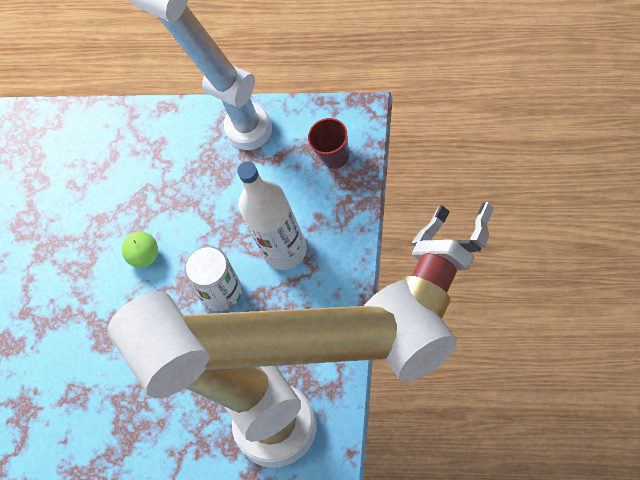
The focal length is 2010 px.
How far is the can at 213,278 from me, looking through this camera?
The image puts the can at 213,278 at a depth of 3.25 m.

Which one is more distant from the lens: the spot at 541,286 or the cup at 330,142?
Checking the spot at 541,286 against the cup at 330,142, the farther from the camera turns out to be the spot at 541,286.

Which sits closer to the camera, the spot at 278,431 or the spot at 358,28, in this frame?
Between the spot at 278,431 and the spot at 358,28, the lens is nearest to the spot at 278,431.

I'm checking: the bottle at 270,219 further than 6 m from the camera?
nope

Distance of the spot at 301,247 from the lens?
In this image, the depth of the spot at 301,247 is roughly 3.33 m.

Can you tell how much farther the camera is from the spot at 323,142 than from the spot at 452,269?
In this image, the spot at 323,142 is behind the spot at 452,269 by roughly 0.46 m.

how far away is the spot at 314,127 from the camera in this shot
In camera coordinates, the spot at 314,127 has a depth of 3.37 m.

